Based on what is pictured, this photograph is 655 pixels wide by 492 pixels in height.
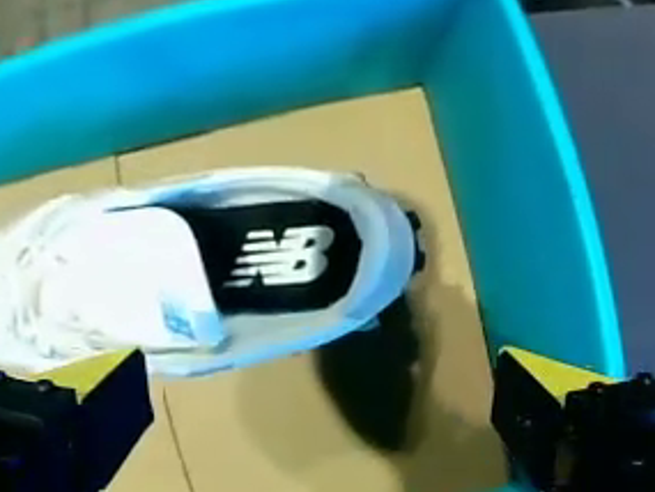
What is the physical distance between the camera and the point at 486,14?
193 mm

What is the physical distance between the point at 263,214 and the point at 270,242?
0.015 metres

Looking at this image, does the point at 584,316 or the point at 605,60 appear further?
the point at 605,60

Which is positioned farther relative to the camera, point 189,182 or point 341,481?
point 341,481

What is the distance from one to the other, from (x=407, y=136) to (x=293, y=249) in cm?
11.4

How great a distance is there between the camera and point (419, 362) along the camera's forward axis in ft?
0.983

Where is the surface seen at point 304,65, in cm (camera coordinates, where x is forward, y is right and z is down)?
(23.8, -1.2, -9.3)

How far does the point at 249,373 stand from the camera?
0.293m

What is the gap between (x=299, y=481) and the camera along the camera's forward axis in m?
0.290

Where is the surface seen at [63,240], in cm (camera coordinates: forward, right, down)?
(19.8, -12.0, 0.1)

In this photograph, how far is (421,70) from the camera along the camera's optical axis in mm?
283

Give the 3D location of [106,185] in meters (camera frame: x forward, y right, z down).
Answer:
(0.294, -0.146, -0.037)

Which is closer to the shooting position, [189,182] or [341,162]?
[189,182]

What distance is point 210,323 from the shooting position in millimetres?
193

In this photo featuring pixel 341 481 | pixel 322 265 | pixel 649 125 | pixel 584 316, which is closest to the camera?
pixel 584 316

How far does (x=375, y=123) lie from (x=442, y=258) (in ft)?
0.321

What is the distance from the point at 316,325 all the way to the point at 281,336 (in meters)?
0.016

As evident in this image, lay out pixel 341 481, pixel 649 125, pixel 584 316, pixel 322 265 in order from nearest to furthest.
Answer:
pixel 584 316, pixel 322 265, pixel 341 481, pixel 649 125

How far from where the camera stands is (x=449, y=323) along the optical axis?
0.302m

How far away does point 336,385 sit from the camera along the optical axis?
0.296 metres

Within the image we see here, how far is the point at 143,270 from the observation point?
0.624 feet

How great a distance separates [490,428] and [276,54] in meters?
0.267

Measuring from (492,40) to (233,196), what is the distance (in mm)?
145
